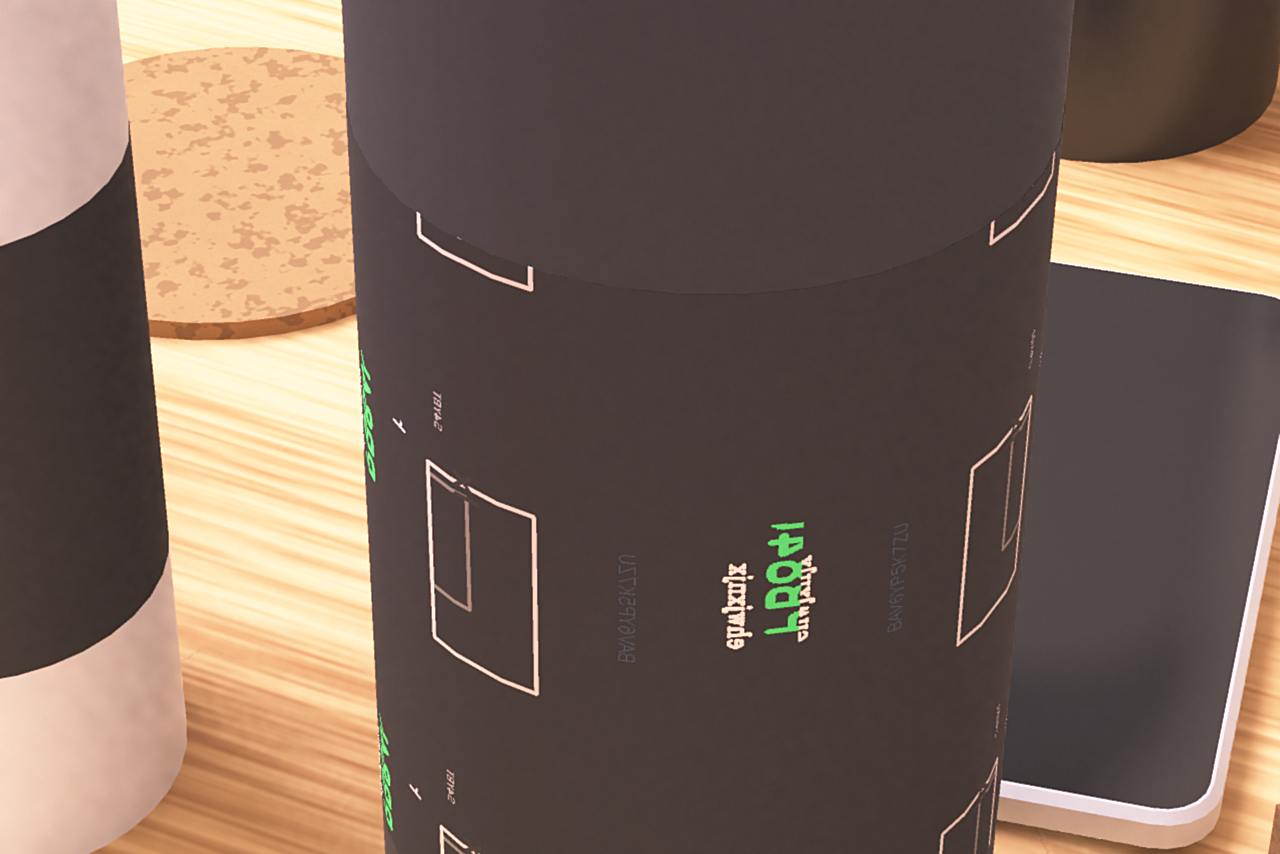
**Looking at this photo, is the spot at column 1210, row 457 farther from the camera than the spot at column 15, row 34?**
yes

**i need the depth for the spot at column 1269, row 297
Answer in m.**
0.650 m

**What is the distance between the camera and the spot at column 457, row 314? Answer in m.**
0.411 m

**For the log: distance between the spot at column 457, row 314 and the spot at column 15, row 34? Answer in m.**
0.087 m

